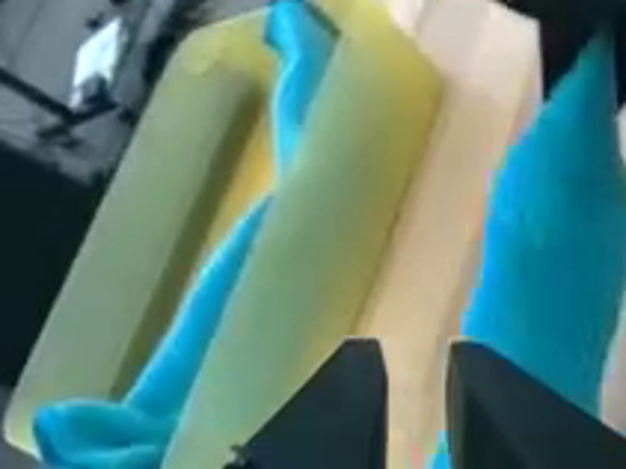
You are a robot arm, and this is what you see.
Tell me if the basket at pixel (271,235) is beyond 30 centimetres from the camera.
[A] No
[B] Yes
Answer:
[B]
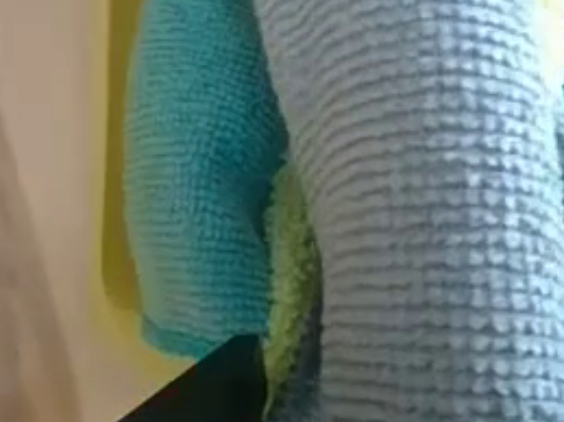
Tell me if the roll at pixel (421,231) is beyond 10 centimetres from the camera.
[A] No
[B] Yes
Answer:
[A]
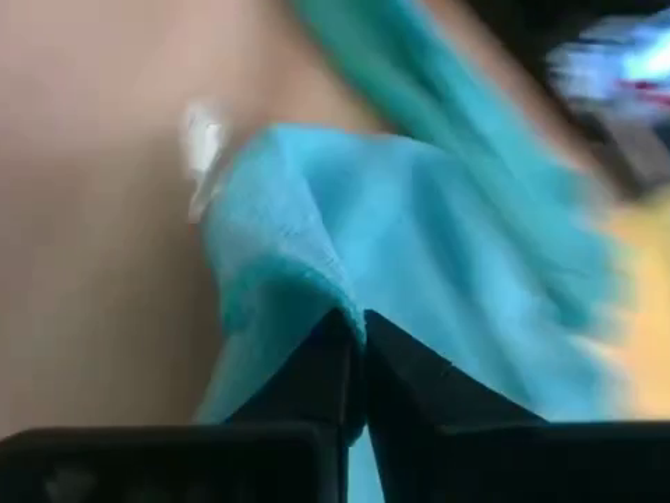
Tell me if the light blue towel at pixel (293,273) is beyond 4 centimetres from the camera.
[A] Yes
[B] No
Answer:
[A]
